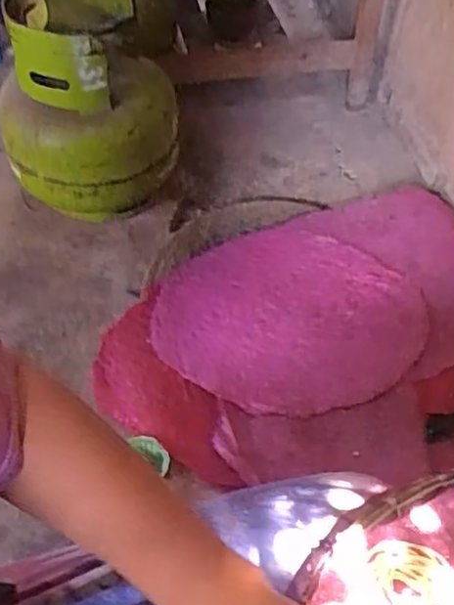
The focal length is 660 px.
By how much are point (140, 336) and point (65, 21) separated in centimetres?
42.0

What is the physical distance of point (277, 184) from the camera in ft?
3.675

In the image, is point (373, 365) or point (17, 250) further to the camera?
point (17, 250)

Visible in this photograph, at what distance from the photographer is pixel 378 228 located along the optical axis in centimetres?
98.5

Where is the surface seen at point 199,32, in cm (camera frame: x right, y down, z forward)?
(-4.6, -44.0, 111.6)

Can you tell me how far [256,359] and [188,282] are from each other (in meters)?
0.147

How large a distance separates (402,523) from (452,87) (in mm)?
795

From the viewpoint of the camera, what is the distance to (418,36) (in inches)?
43.67

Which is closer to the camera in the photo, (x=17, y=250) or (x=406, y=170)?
(x=17, y=250)

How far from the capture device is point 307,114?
122.5 centimetres

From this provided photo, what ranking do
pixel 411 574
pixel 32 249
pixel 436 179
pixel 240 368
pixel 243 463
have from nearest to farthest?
1. pixel 411 574
2. pixel 243 463
3. pixel 240 368
4. pixel 32 249
5. pixel 436 179

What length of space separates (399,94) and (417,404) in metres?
0.609

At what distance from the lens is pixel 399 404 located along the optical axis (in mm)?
787

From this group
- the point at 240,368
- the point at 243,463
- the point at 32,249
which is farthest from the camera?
the point at 32,249

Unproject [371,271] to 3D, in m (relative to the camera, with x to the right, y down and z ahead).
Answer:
(0.204, -0.044, 0.943)

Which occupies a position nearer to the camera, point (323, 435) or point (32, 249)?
point (323, 435)

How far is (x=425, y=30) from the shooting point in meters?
1.091

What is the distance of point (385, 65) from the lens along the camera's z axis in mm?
1155

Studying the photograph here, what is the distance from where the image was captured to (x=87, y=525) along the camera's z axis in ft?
1.210

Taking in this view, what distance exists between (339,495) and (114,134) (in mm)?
554

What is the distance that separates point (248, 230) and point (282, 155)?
0.621 ft

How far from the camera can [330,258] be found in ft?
3.133

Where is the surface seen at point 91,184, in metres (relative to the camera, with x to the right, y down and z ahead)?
(-0.181, -0.157, 0.893)
